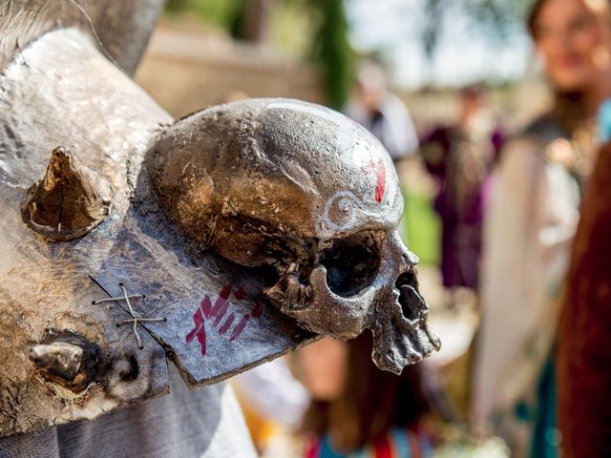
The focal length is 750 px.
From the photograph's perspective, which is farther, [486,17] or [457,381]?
[486,17]

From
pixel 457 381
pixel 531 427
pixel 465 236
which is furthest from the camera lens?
pixel 465 236

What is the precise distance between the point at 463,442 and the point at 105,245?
199cm

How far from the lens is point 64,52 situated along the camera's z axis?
731mm

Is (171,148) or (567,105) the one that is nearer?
(171,148)

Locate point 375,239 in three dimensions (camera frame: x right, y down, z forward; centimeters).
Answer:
(6, 1, 64)

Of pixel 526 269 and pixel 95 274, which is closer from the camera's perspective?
pixel 95 274

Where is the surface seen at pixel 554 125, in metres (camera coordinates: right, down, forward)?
(0.77, -0.32, 2.32)

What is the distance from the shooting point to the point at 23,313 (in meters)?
0.60

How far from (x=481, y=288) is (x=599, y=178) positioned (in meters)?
1.41

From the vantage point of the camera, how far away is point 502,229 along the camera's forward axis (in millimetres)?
2455

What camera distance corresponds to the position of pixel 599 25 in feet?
7.22

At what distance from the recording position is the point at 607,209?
4.54 ft

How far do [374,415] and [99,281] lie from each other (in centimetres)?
142

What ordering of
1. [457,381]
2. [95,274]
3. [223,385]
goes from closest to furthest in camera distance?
[95,274]
[223,385]
[457,381]

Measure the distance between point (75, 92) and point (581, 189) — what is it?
1861 millimetres

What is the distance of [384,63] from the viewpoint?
20641 mm

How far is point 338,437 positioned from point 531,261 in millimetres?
861

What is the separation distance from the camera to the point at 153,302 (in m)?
0.61

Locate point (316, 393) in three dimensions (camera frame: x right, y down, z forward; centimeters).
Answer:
(3, 45, 208)

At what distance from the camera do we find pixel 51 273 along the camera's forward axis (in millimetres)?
602

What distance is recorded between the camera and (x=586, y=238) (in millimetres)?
1446

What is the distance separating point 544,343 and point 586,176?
0.51 m
